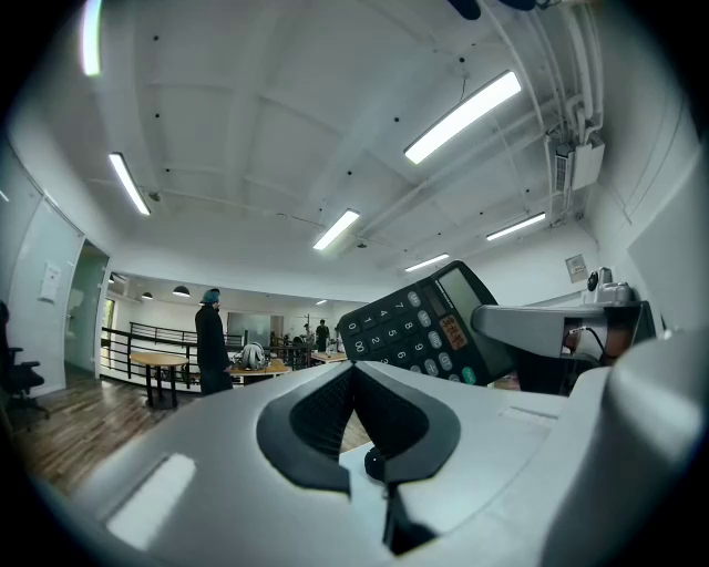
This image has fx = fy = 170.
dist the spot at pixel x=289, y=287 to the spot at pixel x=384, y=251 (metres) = 2.65
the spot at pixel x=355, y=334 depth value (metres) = 0.17
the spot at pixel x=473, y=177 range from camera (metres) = 2.09
